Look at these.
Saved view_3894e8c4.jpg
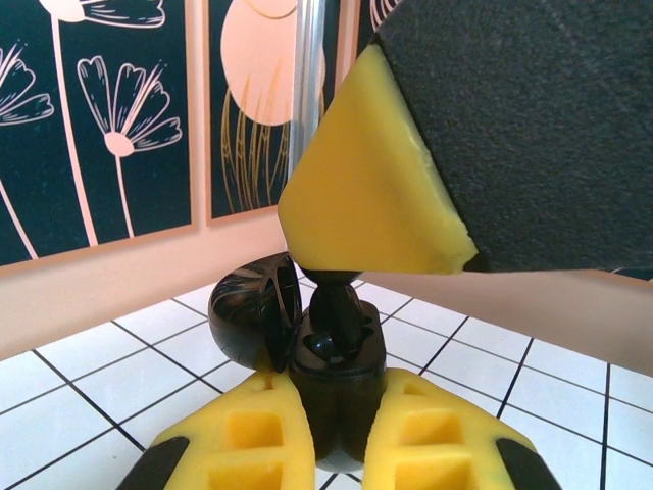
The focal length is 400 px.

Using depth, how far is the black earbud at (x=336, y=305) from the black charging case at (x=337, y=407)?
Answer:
0.8 inches.
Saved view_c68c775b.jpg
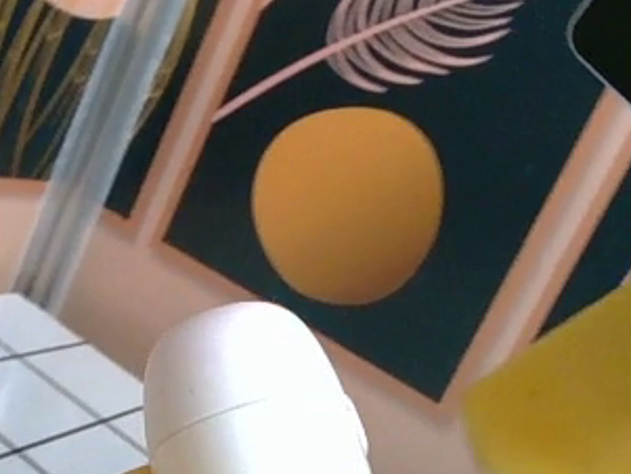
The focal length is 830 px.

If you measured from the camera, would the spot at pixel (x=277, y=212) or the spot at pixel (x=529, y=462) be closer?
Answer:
The spot at pixel (x=529, y=462).
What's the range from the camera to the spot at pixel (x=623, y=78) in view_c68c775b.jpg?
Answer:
7.5 inches.
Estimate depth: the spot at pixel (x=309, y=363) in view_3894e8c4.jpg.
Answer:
3.4 inches.
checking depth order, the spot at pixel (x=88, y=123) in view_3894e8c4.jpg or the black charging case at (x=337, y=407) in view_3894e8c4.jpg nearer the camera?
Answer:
The black charging case at (x=337, y=407) in view_3894e8c4.jpg.
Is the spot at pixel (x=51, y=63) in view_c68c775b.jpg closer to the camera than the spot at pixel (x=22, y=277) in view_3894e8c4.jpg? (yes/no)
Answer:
No.
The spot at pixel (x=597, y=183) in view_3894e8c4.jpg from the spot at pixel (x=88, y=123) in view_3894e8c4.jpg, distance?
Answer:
23.1 inches.
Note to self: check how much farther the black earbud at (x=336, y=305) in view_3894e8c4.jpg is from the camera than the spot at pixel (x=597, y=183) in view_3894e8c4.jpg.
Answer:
1.4 inches.
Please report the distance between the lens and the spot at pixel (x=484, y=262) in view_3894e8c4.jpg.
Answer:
2.2 inches.
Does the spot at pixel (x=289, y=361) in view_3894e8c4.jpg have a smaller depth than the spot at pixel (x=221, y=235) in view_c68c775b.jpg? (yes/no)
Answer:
Yes.
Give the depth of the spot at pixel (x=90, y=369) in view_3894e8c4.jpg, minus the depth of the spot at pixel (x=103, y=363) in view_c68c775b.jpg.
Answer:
-10.9 inches.
